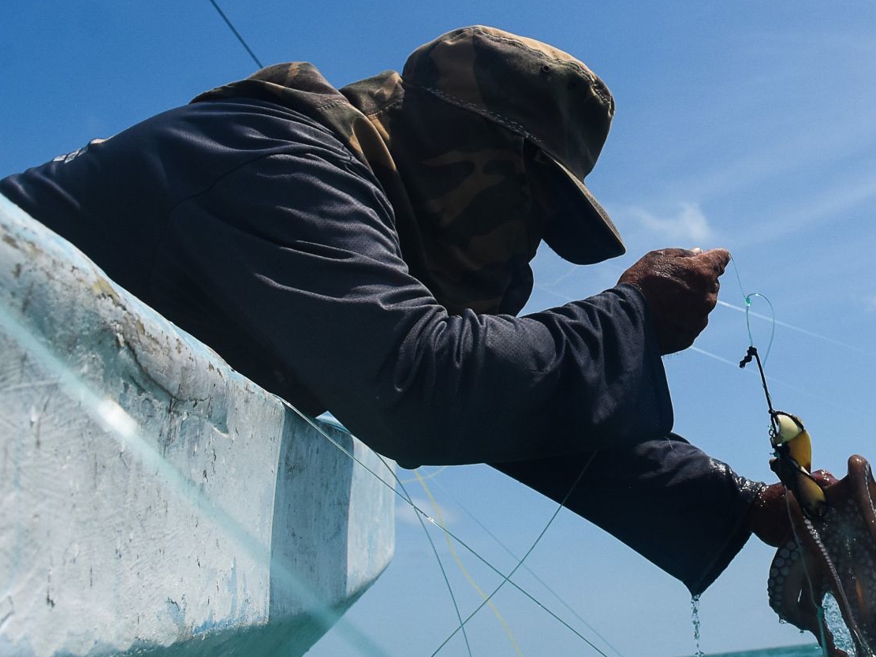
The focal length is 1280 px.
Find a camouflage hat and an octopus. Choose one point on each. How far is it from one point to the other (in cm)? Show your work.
Camouflage hat: pixel (538, 117), depth ~ 128.4 cm
Octopus: pixel (851, 565), depth ~ 137.3 cm
Offset in the image plane ~ 57.3 cm
Depth offset = 137.3 - 128.4 = 8.9 cm
Total distance = sqrt(offset in the image plane**2 + depth offset**2) = sqrt(57.3**2 + 8.9**2) = 58.0 cm
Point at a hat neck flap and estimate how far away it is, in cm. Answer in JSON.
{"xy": [428, 178], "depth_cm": 127.0}
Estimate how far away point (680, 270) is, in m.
1.266
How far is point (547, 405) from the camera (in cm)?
112.1
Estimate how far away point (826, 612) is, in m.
1.402
